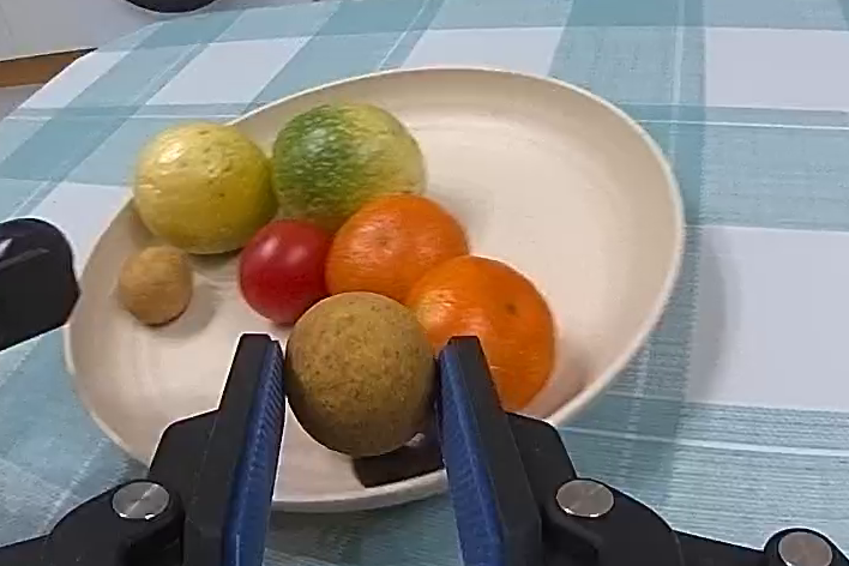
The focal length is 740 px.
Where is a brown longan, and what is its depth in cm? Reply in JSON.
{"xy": [360, 391], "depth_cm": 11.6}
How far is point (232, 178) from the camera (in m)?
0.251
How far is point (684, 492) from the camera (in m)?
0.155
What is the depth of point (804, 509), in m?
0.139
